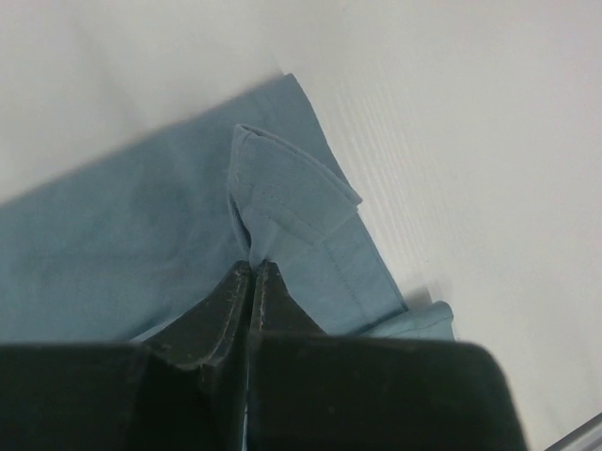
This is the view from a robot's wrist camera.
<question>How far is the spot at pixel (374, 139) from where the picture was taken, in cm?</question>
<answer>The depth is 23.0 cm.</answer>
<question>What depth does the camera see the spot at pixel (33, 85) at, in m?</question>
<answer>Looks like 0.173 m.</answer>
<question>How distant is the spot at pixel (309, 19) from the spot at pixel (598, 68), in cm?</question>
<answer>~19.1 cm</answer>
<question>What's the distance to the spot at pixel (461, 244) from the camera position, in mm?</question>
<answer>260 mm, roughly.</answer>
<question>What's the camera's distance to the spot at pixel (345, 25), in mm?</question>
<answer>Looks like 213 mm.</answer>
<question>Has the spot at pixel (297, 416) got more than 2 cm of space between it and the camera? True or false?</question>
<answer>true</answer>
